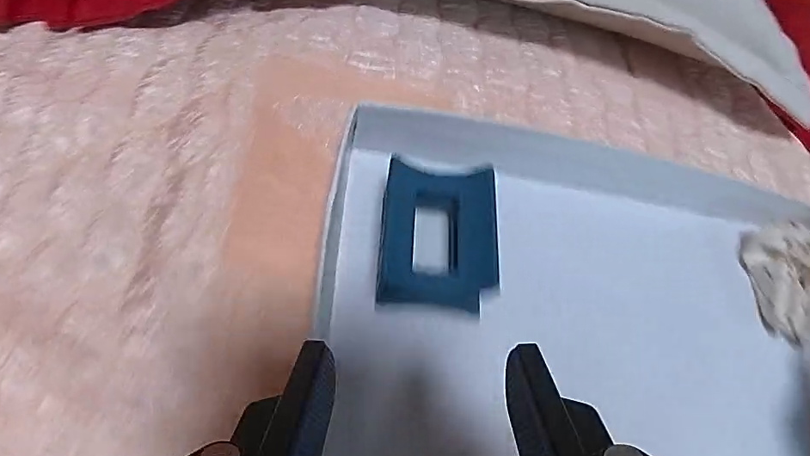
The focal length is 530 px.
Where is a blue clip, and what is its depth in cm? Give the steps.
Location: (464, 196)
Endpoints: (382, 229), (497, 242)
Size in pixels = sqrt((497 - 382)^2 + (242 - 229)^2) = 116 px
Actual size ≈ 4.7 cm
Depth = focal length * actual size / size in pixels = 530 * 4.7 / 116 = 21.5 cm
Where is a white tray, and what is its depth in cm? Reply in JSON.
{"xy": [622, 274], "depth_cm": 26.2}
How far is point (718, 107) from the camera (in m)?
0.368
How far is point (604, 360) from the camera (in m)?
0.235
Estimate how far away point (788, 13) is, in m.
0.414
